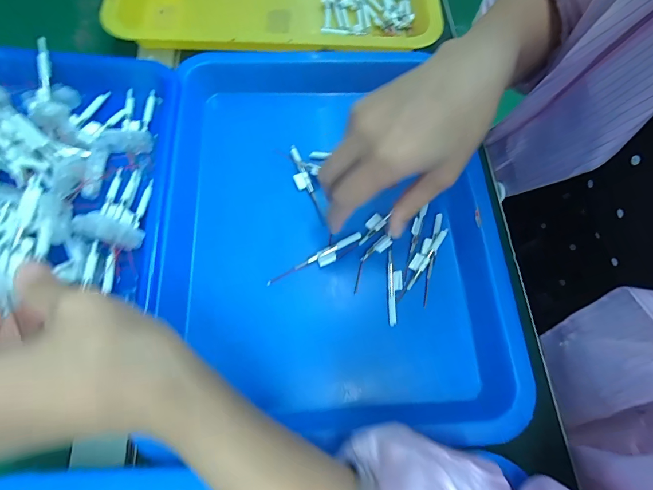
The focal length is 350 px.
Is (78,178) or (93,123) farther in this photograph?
(93,123)

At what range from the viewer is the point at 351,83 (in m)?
0.349

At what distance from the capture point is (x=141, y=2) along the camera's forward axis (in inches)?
15.79

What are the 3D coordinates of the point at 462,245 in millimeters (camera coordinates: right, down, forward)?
(116, 1, 304)

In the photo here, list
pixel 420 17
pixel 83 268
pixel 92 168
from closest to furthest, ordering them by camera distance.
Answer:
pixel 83 268, pixel 92 168, pixel 420 17

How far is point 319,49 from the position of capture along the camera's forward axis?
1.128 ft

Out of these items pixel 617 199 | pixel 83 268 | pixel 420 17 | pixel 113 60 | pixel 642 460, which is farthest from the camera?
pixel 420 17

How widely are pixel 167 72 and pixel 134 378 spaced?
279 millimetres

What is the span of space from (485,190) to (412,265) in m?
0.095

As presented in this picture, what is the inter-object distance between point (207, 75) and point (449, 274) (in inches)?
11.16

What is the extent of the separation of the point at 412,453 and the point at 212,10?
545 mm

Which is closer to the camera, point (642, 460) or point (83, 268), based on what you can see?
point (642, 460)

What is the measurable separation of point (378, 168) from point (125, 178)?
21.1 centimetres

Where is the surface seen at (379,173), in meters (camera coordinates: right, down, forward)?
(0.031, -0.041, 0.206)

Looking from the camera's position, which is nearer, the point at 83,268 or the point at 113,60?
the point at 83,268

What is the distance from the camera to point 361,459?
16.8 cm

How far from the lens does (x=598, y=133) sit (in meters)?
0.220

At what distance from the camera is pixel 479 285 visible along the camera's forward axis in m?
0.295

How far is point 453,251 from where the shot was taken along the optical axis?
0.996ft

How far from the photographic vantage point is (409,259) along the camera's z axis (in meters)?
0.292

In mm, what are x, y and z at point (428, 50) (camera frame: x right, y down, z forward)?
(99, -190, 345)

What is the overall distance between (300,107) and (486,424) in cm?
31.4

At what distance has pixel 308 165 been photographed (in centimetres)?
31.0
